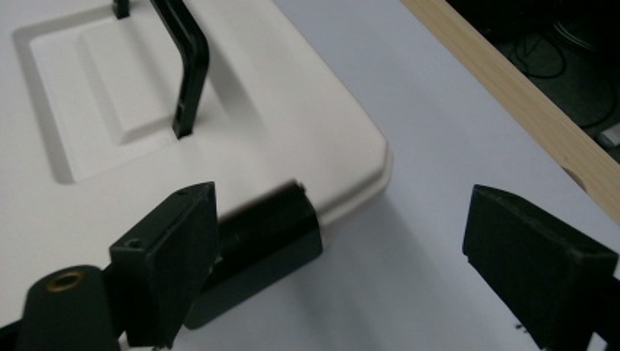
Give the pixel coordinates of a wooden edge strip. column 512, row 94
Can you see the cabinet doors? no
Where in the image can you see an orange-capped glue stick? not in view
